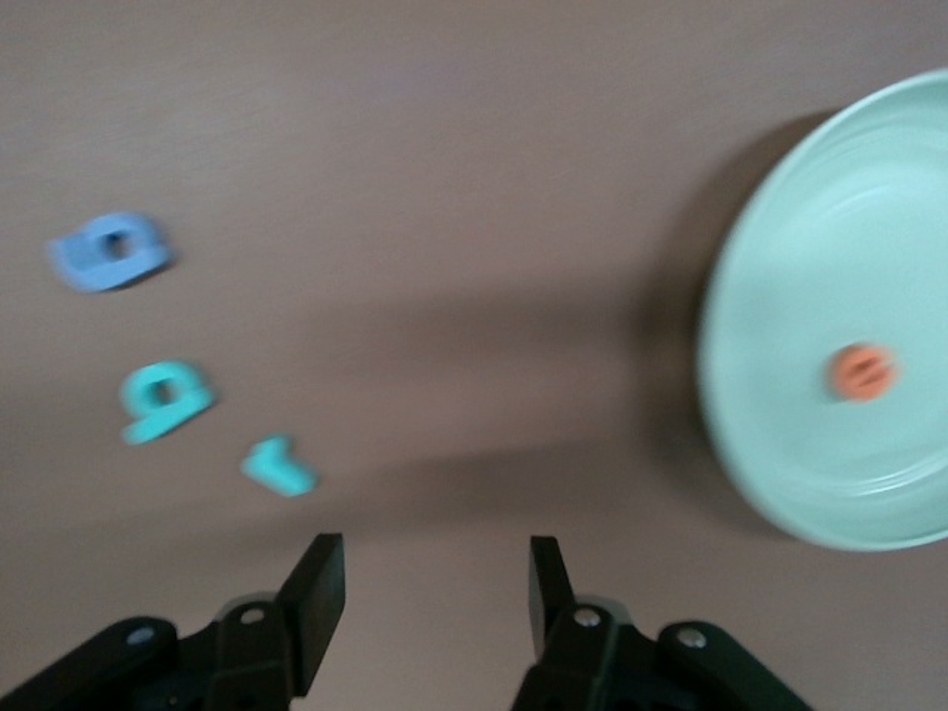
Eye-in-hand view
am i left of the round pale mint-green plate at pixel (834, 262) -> Yep.
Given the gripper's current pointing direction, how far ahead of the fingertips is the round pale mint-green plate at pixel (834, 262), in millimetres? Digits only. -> 88
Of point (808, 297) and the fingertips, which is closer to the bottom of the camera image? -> The fingertips.
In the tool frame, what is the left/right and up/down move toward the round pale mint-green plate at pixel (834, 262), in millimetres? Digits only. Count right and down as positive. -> 164, -90
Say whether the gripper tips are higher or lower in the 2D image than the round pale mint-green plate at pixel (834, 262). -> Lower.
